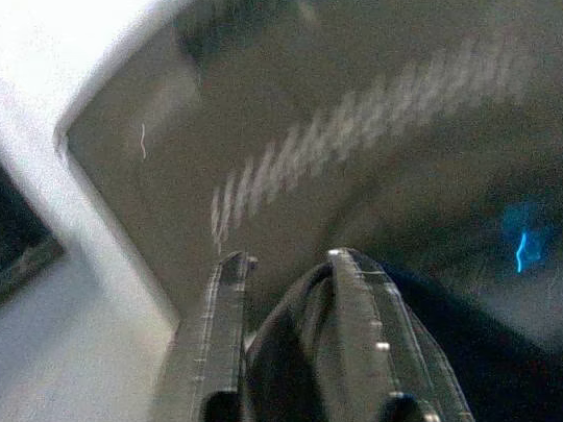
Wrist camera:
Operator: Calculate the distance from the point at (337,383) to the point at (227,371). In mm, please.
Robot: 29
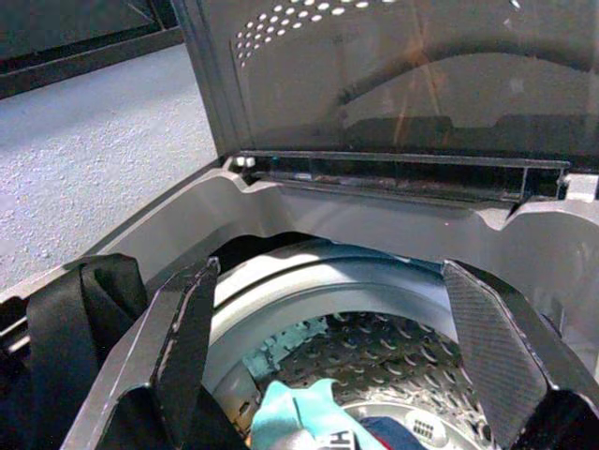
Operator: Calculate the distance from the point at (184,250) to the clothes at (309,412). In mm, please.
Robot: 250
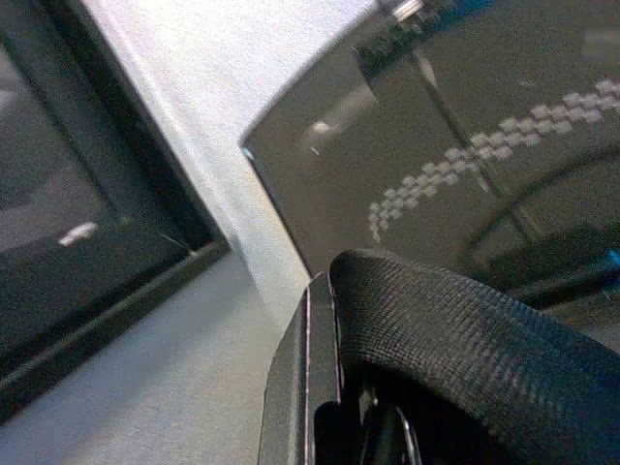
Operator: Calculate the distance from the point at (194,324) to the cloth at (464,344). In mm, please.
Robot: 478
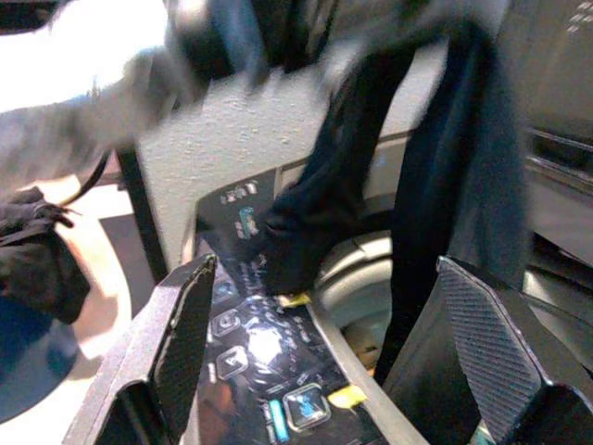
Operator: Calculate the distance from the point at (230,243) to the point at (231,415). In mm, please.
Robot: 164
